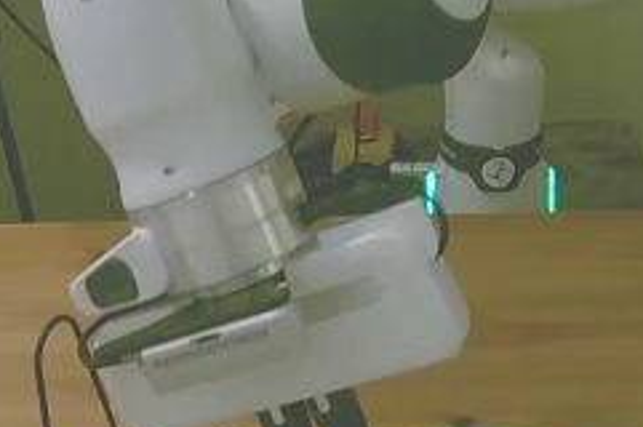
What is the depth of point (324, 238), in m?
0.501
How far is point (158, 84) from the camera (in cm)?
46.5
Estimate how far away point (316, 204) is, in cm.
50.5
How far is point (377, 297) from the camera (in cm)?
49.9
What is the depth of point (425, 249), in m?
0.492
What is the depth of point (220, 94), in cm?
47.7
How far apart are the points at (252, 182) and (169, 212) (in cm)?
4.1
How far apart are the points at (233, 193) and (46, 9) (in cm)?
12.0
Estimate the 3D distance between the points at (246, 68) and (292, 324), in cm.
12.6
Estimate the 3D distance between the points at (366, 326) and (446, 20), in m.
0.149
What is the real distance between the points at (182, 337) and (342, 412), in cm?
9.2
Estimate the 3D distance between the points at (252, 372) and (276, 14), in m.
0.178
